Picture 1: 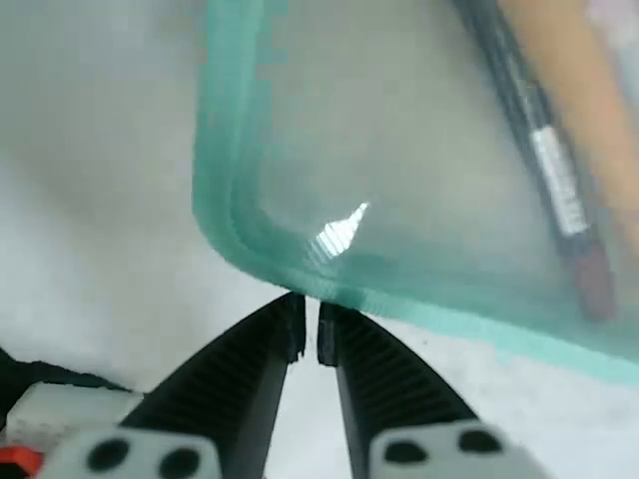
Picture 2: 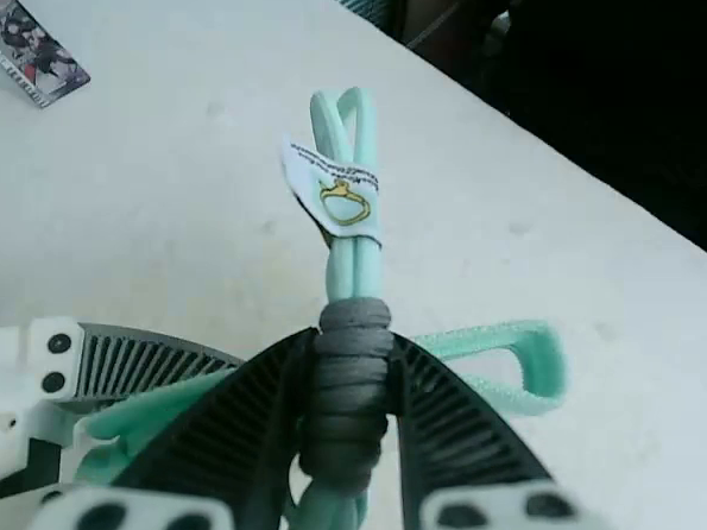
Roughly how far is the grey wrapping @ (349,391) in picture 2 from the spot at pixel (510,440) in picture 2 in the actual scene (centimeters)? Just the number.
4.2
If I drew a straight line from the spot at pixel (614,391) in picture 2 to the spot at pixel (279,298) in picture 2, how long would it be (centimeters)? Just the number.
25.7
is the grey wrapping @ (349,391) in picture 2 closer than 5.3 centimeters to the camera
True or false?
False
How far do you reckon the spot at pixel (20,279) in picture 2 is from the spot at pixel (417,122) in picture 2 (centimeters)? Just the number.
34.0
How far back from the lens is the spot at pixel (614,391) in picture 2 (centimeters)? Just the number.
39.7
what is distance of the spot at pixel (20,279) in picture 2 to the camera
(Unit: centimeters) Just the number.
36.1
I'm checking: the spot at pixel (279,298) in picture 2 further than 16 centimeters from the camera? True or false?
True
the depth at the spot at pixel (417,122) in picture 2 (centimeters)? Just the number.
49.5
